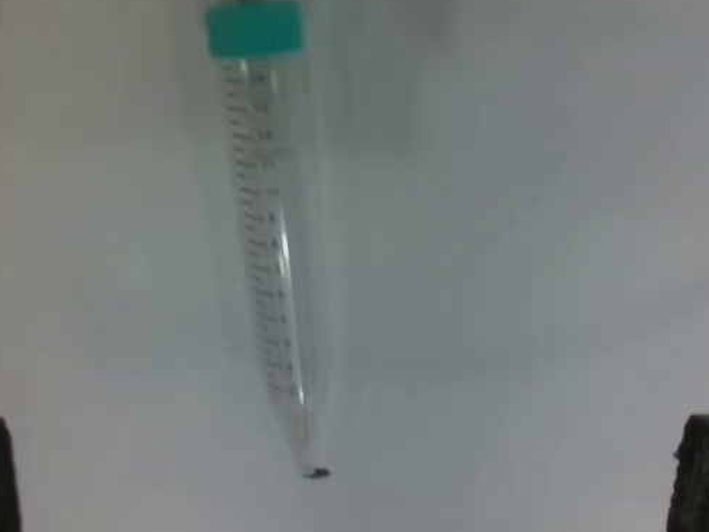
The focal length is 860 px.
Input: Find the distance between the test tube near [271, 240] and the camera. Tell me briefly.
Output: Looking through the camera, the test tube near [271, 240] is about 8.7 inches away.
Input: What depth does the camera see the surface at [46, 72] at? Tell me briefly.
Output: From the lens, the surface at [46, 72] is about 8.2 inches away.
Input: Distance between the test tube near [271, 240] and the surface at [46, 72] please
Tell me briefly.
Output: The distance of the test tube near [271, 240] from the surface at [46, 72] is about 2.7 inches.
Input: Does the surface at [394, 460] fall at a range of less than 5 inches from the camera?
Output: No.
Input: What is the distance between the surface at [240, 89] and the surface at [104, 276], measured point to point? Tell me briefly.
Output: The real-world distance between the surface at [240, 89] and the surface at [104, 276] is approximately 2.4 inches.
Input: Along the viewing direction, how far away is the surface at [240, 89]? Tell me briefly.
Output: Looking through the camera, the surface at [240, 89] is about 8.2 inches away.
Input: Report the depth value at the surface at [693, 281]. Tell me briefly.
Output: The surface at [693, 281] appears at a camera distance of 8.7 inches.
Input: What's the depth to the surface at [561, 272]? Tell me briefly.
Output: The surface at [561, 272] lies at roughly 8.7 inches from the camera.
